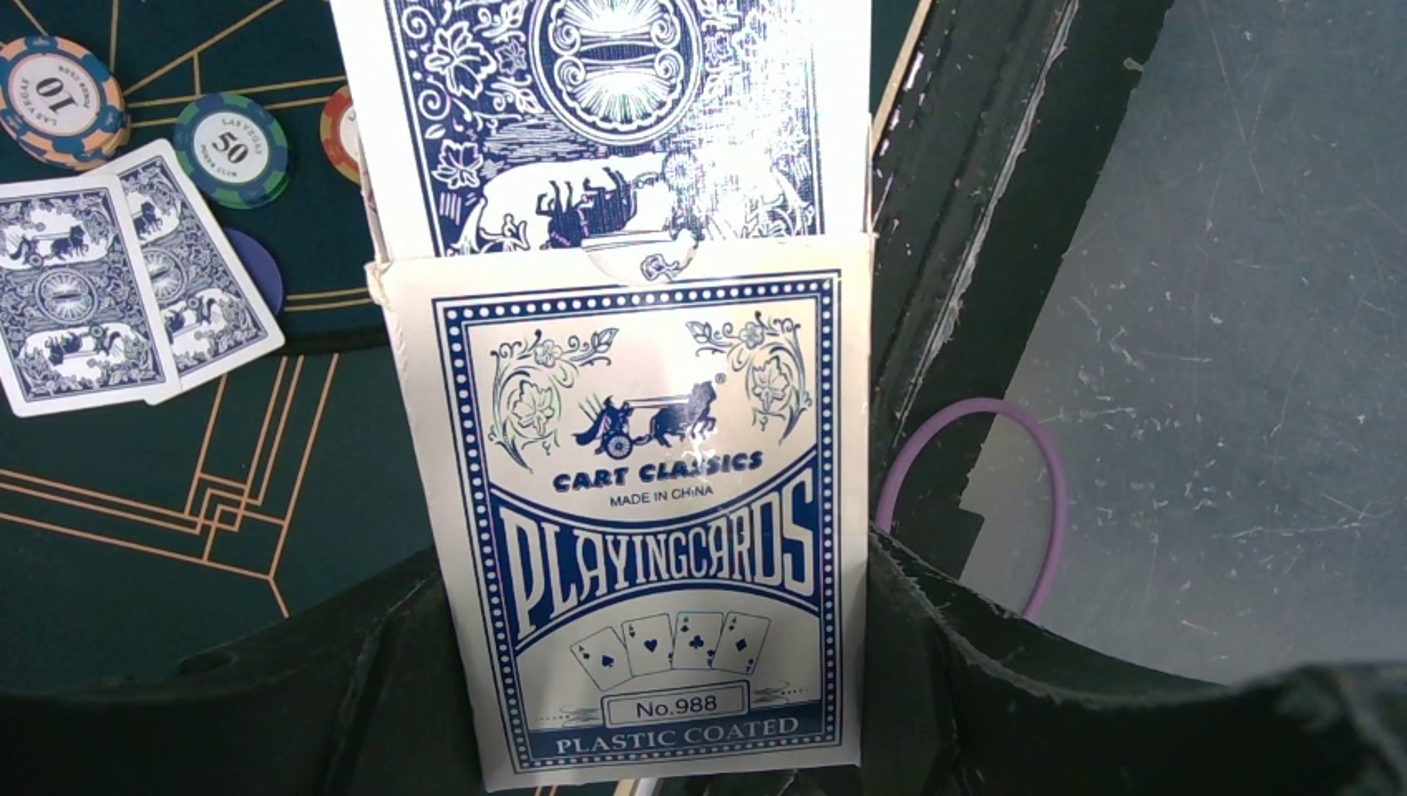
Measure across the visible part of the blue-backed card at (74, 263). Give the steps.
True span ≈ 8.8 cm
Endpoints: (63, 179), (93, 406)
Span in the image = √((93 - 63)² + (406 - 179)²) = 229 px
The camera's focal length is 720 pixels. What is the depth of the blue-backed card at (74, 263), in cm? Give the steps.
Depth = focal length · true span / span in the image = 720 · 8.8 / 229 = 27.7 cm
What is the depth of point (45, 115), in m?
0.256
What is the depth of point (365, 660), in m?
0.080
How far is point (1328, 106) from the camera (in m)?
0.371
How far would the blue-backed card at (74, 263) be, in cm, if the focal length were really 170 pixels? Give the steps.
Depth = focal length · true span / span in the image = 170 · 8.8 / 229 = 6.5 cm
